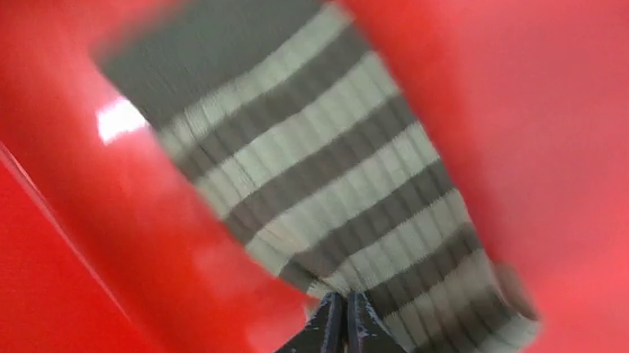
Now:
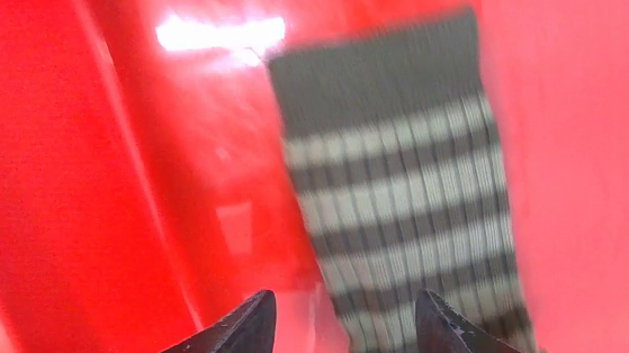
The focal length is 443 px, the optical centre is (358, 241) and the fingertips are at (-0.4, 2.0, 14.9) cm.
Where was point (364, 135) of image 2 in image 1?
[221, 97]
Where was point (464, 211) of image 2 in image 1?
[364, 137]
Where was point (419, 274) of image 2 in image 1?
[341, 220]
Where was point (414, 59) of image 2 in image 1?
out of view
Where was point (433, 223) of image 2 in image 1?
[334, 160]
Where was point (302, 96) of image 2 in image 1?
[148, 88]
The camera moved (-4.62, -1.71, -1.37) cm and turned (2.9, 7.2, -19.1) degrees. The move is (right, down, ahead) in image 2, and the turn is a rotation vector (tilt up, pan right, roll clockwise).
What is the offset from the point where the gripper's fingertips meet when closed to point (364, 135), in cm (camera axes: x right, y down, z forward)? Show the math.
Match in image 1: (221, 97)
Lens distortion: small
Without the rotation = (221, 97) rotated by (-2.9, -7.2, 19.1) degrees = (215, 69)
Disparity in x = 215 - 364 = -149 px
Pixels from centre = 215 - 358 = -143 px
Depth = (focal length * move right - pixels from centre * move ahead) / disparity = (443 * (-4.62) - (-143) * (-1.37)) / (-149) = (-2046.66 - 195.91) / (-149) = -2242.57 / (-149) = 15.1 cm
Right of the camera = (x - centre x) * depth / focal length = (364 - 358) * 15.1 / 443 = 0.2 cm
Down from the camera = (y - centre y) * depth / focal length = (135 - 241) * 15.1 / 443 = -3.6 cm
From the fingertips = (right, down, depth) - fingertips = (0.2, -3.6, 15.1) - (-0.4, 2.0, 14.9) = (0.6, -5.6, 0.2) cm
Would the fingertips close on that exact spot? no
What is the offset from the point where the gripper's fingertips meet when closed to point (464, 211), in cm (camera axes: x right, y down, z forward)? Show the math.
Match in image 1: (364, 137)
Lens distortion: small
Without the rotation = (364, 137) rotated by (-2.9, -7.2, 19.1) degrees = (339, 158)
Disparity in x = 339 - 464 = -125 px
Pixels from centre = 339 - 358 = -19 px
Depth = (focal length * move right - pixels from centre * move ahead) / disparity = (443 * (-4.62) - (-19) * (-1.37)) / (-125) = (-2046.66 - 26.03) / (-125) = -2072.69 / (-125) = 16.6 cm
Right of the camera = (x - centre x) * depth / focal length = (464 - 358) * 16.6 / 443 = 4.0 cm
Down from the camera = (y - centre y) * depth / focal length = (211 - 241) * 16.6 / 443 = -1.1 cm
From the fingertips = (right, down, depth) - fingertips = (4.0, -1.1, 16.6) - (-0.4, 2.0, 14.9) = (4.4, -3.1, 1.7) cm
Would the fingertips close on that exact spot? no
